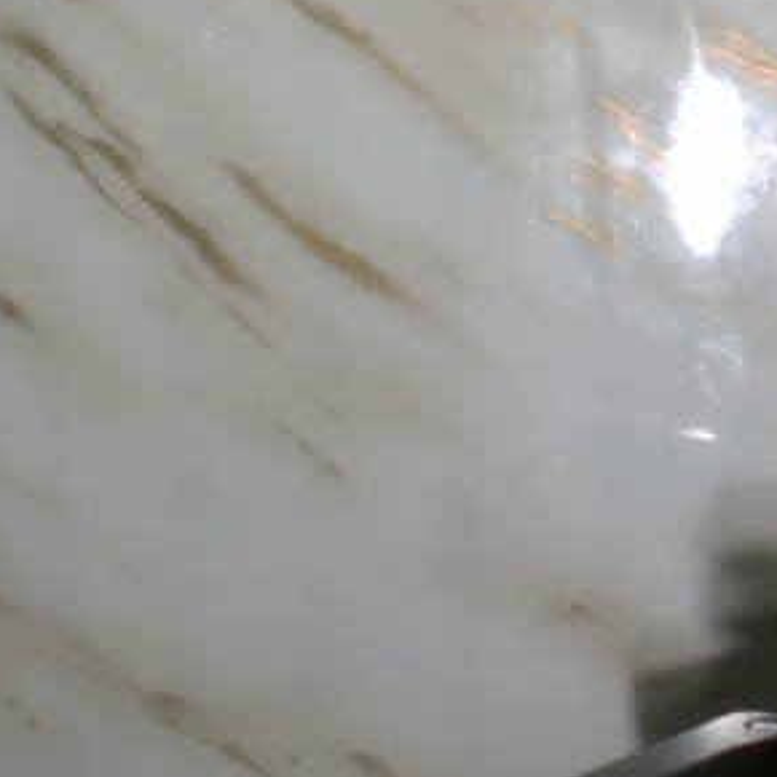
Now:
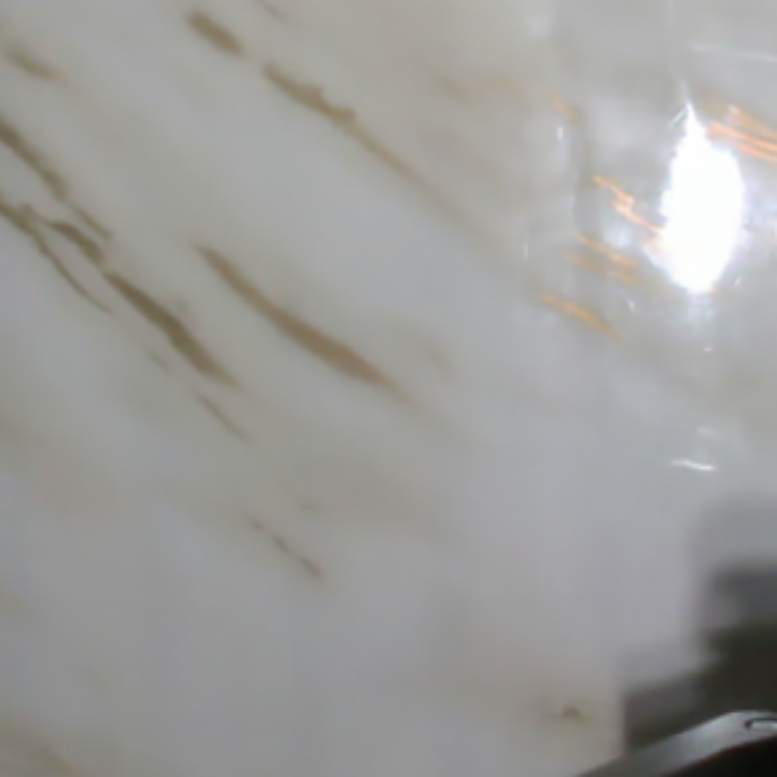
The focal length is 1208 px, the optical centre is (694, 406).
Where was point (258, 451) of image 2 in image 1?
[281, 359]
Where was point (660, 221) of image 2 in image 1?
[665, 143]
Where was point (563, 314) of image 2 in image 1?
[571, 232]
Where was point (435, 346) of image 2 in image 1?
[449, 261]
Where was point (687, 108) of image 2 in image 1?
[690, 33]
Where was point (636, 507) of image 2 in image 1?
[638, 416]
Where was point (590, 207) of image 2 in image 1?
[597, 129]
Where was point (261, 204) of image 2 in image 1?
[284, 124]
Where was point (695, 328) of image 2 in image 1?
[696, 246]
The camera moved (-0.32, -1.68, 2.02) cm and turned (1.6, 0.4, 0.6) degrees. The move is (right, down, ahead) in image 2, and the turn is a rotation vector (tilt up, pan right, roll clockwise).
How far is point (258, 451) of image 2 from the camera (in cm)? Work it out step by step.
In image 1: (281, 359)
Lens distortion: small
With the camera's turn undone = (281, 359) rotated by (-1.6, -0.4, -0.6) degrees = (272, 397)
Disparity in y = 397 - 451 = -54 px
Pixels from centre = 397 - 406 = -9 px
Depth = (focal length * move down - pixels from centre * move ahead) / disparity = (1208 * (-1.68) - (-9) * 2.02) / (-54) = (-2029.44 - (-18.18)) / (-54) = -2011.26 / (-54) = 37.2 cm
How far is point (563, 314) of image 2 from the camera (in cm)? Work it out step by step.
In image 1: (571, 232)
Lens distortion: small
With the camera's turn undone = (571, 232) rotated by (-1.6, -0.4, -0.6) degrees = (561, 268)
Disparity in y = 268 - 314 = -46 px
Pixels from centre = 268 - 406 = -138 px
Depth = (focal length * move down - pixels from centre * move ahead) / disparity = (1208 * (-1.68) - (-138) * 2.02) / (-46) = (-2029.44 - (-278.76)) / (-46) = -1750.68 / (-46) = 38.1 cm
